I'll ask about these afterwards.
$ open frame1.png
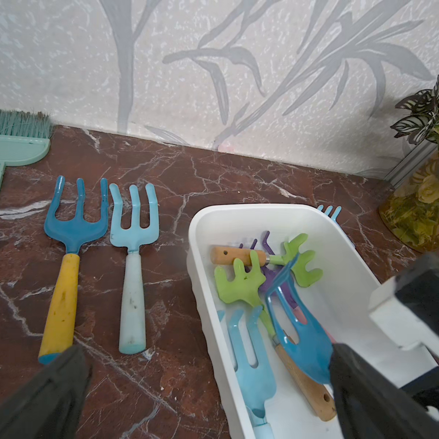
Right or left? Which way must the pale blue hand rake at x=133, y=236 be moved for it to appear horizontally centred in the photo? right
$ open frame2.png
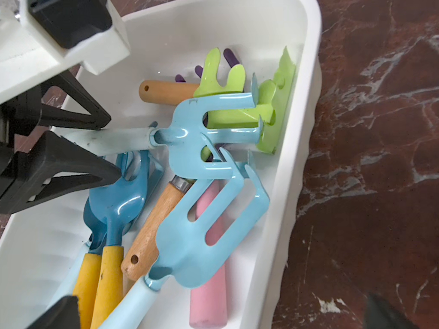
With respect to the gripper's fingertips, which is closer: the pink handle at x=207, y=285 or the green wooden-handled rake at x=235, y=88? pink handle
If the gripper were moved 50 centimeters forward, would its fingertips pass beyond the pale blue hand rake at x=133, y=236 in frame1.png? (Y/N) Y
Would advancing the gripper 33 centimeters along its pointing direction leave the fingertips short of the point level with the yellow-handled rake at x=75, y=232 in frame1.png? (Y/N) N
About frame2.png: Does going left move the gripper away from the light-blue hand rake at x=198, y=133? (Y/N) N
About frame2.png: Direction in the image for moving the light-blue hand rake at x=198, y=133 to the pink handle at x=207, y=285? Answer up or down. down
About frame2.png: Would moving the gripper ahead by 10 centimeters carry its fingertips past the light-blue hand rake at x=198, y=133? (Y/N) N
